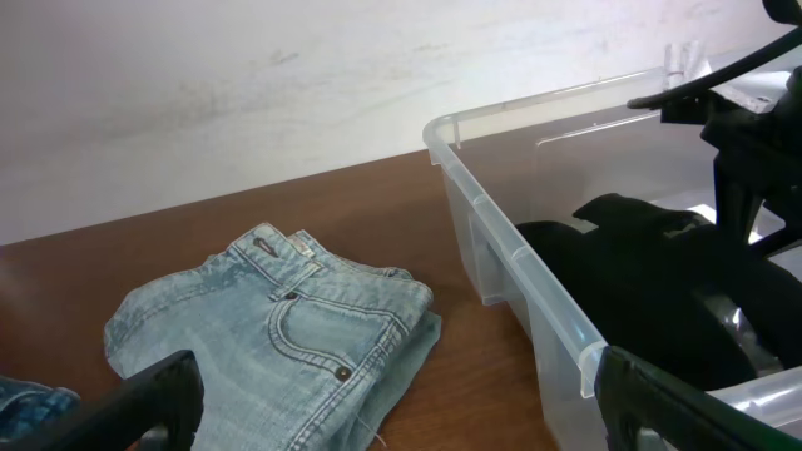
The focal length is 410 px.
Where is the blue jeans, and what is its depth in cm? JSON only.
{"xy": [307, 327], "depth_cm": 30.0}
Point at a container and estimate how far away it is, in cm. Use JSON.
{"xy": [539, 152], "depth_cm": 36.1}
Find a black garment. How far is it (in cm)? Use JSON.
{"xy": [639, 269], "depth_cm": 25.1}
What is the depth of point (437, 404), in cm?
27.3
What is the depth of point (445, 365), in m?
0.298
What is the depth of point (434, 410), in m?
0.270
